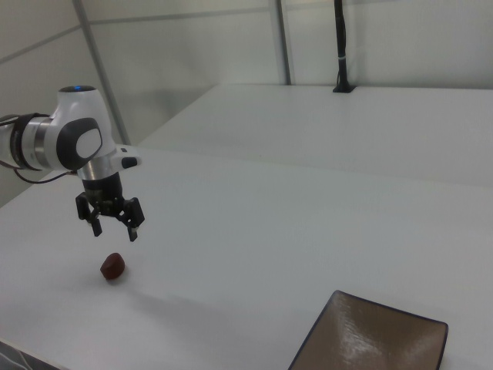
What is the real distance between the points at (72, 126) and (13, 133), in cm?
10.7
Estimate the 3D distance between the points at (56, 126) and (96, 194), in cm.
19.5
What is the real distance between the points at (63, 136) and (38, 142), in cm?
4.8
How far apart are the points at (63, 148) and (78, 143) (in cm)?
2.6
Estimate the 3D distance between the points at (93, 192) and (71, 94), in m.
0.210
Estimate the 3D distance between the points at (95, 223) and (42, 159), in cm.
26.4
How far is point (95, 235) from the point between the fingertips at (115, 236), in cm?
4.7
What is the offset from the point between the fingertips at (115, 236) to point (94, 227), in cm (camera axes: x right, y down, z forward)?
-4.6, -2.2, -0.8
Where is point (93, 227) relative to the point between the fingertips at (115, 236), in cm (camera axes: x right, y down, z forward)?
-4.8, -2.2, -0.8
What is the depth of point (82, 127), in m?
0.840
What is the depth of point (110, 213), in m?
1.008
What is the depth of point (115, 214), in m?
1.008
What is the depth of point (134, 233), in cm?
103.2
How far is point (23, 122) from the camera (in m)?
0.842
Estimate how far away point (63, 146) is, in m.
0.814
